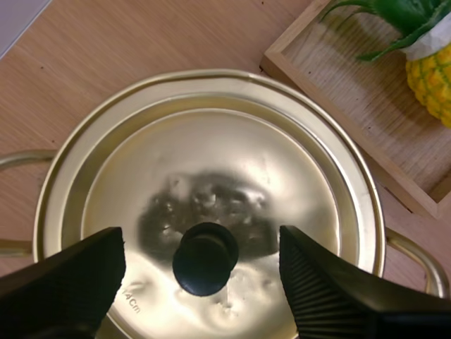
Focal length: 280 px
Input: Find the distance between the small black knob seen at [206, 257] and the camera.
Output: 10.8 cm
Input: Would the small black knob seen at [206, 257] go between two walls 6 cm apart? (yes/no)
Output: yes
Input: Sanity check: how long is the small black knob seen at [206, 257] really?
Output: 3.3 cm
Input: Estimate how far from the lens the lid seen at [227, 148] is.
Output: 13.5 cm
